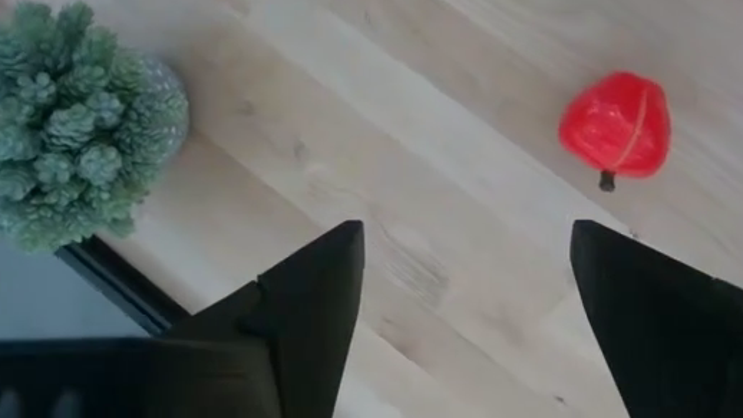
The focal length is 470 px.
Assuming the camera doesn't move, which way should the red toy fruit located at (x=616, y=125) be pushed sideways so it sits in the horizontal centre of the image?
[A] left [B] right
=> [A] left
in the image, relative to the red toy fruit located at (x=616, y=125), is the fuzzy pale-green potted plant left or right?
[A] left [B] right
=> [A] left
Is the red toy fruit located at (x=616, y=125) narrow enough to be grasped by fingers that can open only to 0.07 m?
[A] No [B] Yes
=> [B] Yes
